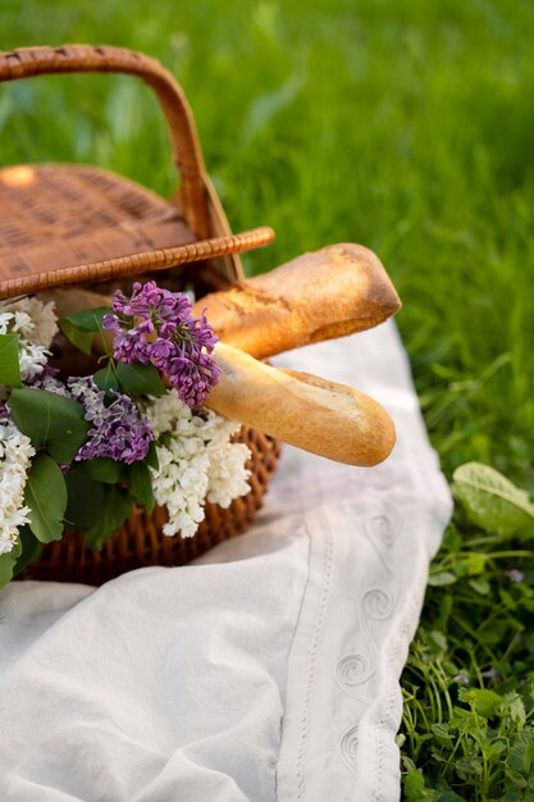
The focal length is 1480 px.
To grasp the white lilac flower at pixel (194, 461), the gripper must open about 8 centimetres.
To grasp the crusty bread loaf at pixel (302, 302), the gripper must open about 7 centimetres.
Looking through the camera, the purple lilac flower at pixel (165, 338) is about 111 centimetres away.
In this image, the depth of the white lilac flower at pixel (194, 461) is roughly 118 centimetres.
